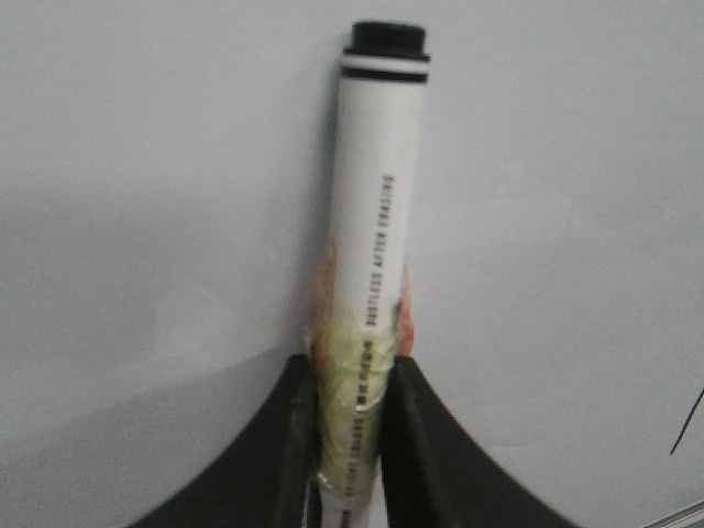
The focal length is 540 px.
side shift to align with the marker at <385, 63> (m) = 0.006 right
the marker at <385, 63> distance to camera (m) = 0.089
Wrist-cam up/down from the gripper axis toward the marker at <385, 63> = up
